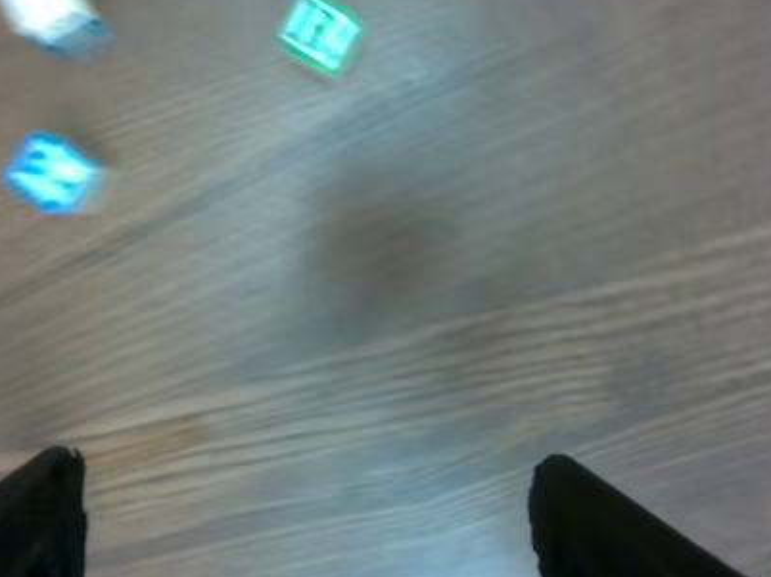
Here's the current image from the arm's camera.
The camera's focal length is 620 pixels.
Is the left half of the image free of the blue top cube located at x=52, y=175?
no

Would tapping the blue top cube located at x=52, y=175 from the right move it closer to the middle of the image?
no

